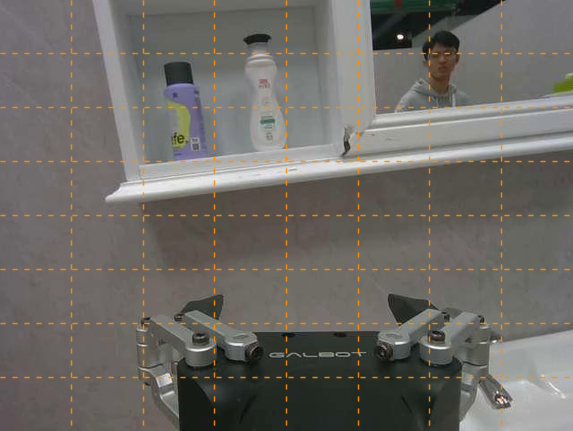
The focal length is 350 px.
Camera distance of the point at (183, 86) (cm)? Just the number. 44.3
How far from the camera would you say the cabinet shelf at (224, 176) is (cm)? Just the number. 44.4
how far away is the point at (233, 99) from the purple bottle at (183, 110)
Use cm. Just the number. 11.0
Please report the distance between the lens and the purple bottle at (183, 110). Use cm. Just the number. 44.5
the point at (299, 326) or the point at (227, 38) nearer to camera point at (227, 38)
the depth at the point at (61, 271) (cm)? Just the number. 54.1
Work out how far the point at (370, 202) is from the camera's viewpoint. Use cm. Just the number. 59.3
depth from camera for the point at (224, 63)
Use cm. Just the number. 52.2
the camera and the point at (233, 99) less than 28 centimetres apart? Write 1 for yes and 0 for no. 0
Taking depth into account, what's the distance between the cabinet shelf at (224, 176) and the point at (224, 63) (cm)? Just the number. 19.4
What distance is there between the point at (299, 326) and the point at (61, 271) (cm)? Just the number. 39.2
